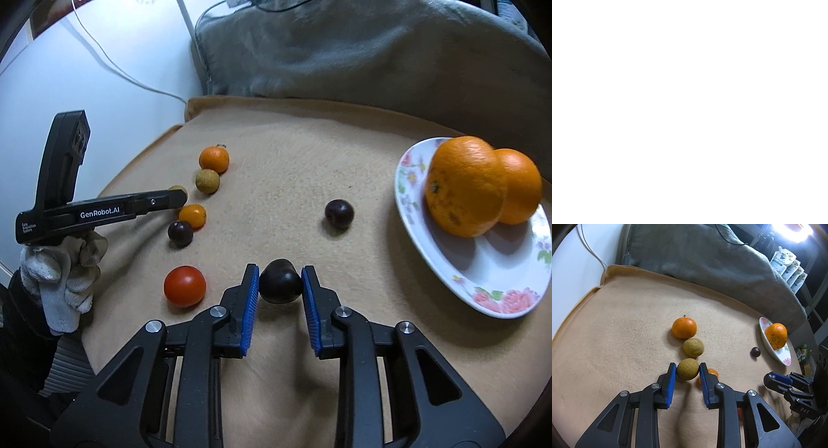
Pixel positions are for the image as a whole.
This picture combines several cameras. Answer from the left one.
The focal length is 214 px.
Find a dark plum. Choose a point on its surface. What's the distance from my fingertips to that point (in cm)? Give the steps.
Where the fingertips would meet: at (278, 277), depth ≈ 12.9 cm
Dark plum: at (280, 280), depth ≈ 11.2 cm
Forward = object depth − fingertip depth = 11.2 − 12.9 = -1.7 cm
Right of the fingertips ≈ 0.1 cm
Down from the fingertips ≈ -0.3 cm
Straight-line distance = √(forward² + right² + down²) = √((-1.7)² + 0.1² + (-0.3)²) = 1.7 cm
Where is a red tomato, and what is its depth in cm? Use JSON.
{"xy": [185, 286], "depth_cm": 13.3}
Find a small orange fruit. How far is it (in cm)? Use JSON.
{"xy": [192, 215], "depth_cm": 19.4}
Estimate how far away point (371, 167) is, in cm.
19.4
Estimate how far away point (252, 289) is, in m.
0.10
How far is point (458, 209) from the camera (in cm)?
9.8
